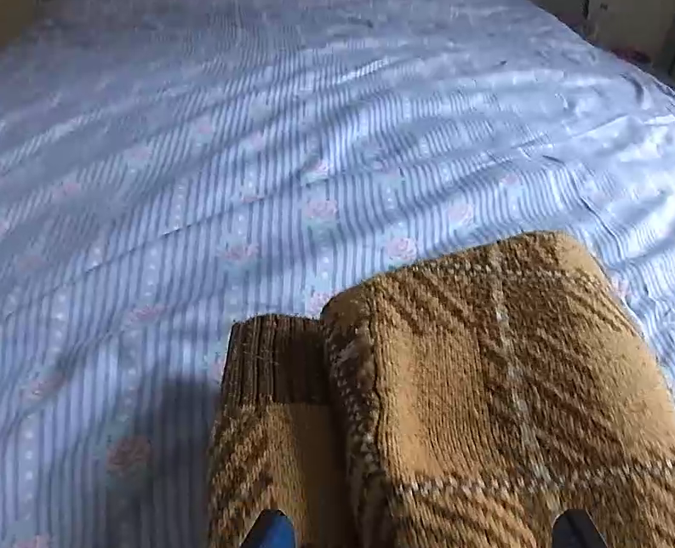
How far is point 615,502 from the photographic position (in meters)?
0.138

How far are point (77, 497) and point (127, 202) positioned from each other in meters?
0.227

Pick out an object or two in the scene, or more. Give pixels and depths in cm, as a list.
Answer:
- blue flowered bedsheet (89, 251): 31.5 cm

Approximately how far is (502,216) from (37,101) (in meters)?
0.555

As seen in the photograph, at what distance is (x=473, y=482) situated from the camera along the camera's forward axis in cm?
14.4

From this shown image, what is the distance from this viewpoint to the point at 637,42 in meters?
1.980

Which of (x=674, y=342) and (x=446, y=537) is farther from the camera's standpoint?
(x=674, y=342)

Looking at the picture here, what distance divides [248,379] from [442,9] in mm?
1207

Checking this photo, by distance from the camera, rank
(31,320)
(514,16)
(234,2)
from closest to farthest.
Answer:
(31,320), (234,2), (514,16)

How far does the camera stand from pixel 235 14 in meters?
0.952

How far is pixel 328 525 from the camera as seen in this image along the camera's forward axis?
15.1 centimetres

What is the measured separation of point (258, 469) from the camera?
16.3 centimetres

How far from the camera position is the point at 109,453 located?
8.24 inches

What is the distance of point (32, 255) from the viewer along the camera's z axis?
313 millimetres

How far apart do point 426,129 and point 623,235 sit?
0.212m

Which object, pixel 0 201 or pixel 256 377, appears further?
pixel 0 201

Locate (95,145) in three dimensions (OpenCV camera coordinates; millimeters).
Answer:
(-223, -126, 437)

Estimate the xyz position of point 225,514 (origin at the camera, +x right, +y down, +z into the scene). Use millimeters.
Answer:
(-38, 75, 152)
